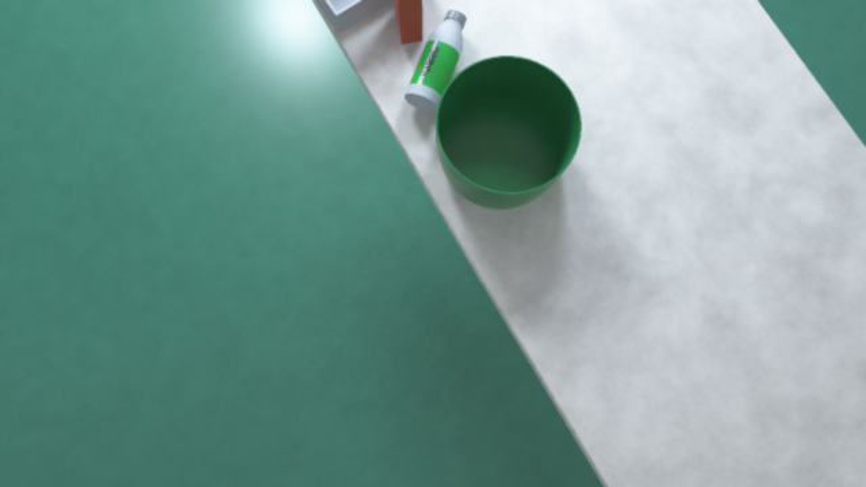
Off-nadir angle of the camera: 11°
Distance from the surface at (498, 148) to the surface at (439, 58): 14.5 centimeters
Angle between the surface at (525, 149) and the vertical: 90°
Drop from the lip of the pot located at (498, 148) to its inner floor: 10.5 centimeters
